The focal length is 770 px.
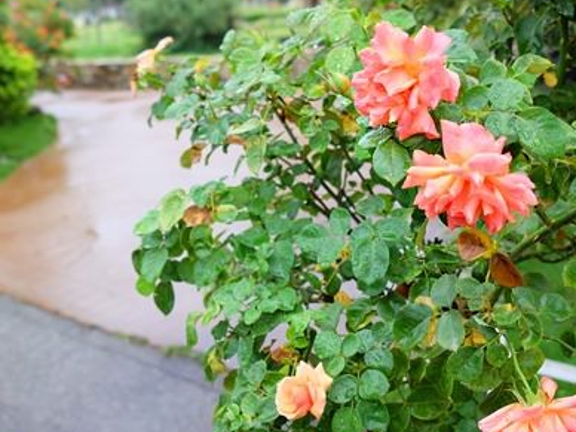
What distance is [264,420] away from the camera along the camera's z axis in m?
1.10

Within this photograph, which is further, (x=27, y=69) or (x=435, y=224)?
(x=27, y=69)

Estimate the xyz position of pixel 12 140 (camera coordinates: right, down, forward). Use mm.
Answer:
(-2687, -741, 7492)

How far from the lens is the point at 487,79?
1.02 m

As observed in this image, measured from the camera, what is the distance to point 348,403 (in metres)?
1.08

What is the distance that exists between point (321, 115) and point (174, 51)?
1536 cm

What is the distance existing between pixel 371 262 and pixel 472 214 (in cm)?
24

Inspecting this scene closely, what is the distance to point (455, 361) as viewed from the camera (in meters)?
1.07

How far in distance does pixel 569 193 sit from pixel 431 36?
324 millimetres

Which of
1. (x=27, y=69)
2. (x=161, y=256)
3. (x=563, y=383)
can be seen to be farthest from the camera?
(x=27, y=69)

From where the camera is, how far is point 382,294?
1.19 m

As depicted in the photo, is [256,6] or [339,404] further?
[256,6]

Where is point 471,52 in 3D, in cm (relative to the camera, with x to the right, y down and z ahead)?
(24, -22, 101)

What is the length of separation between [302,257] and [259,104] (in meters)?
0.28

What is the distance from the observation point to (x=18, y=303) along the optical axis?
155 inches

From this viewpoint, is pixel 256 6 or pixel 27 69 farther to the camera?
pixel 256 6

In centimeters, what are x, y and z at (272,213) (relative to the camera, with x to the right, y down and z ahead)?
(-3, -1, 146)

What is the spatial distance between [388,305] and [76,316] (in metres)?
2.86

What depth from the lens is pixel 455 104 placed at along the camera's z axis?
37.7 inches

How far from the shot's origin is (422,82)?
0.87 meters

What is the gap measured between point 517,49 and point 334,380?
731mm

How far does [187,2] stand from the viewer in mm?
15869

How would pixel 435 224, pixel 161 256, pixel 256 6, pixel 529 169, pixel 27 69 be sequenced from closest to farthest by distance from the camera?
1. pixel 529 169
2. pixel 161 256
3. pixel 435 224
4. pixel 27 69
5. pixel 256 6
